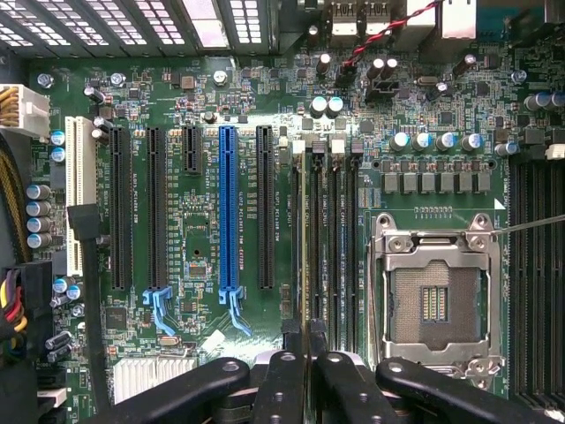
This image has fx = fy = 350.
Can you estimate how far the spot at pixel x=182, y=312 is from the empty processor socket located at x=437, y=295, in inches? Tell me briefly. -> Around 6 inches.
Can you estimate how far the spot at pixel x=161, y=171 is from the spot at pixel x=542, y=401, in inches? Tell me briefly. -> Around 10 inches.
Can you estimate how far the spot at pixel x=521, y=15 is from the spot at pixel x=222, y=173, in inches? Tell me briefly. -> Around 7 inches.
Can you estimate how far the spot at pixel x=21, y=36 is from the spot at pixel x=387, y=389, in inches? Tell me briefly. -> Around 9 inches.
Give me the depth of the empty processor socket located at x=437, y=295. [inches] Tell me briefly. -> The camera is 8 inches from the empty processor socket located at x=437, y=295.
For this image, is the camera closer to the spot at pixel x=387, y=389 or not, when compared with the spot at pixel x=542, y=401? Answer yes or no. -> Yes
